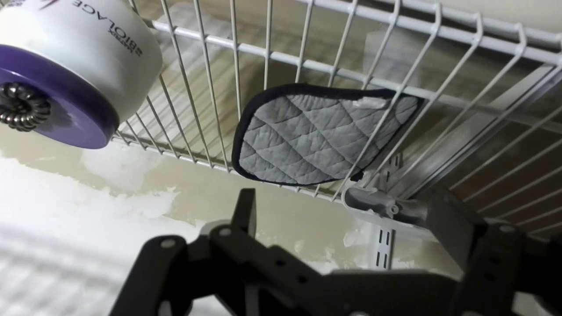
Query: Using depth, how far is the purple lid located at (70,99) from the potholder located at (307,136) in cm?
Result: 17.2 cm.
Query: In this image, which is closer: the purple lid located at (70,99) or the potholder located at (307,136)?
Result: The purple lid.
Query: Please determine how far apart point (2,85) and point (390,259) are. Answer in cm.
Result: 45.3 cm.
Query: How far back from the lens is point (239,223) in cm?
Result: 12.4 cm.
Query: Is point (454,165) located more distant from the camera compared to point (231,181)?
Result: Nope.
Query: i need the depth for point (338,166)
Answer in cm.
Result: 32.3 cm.
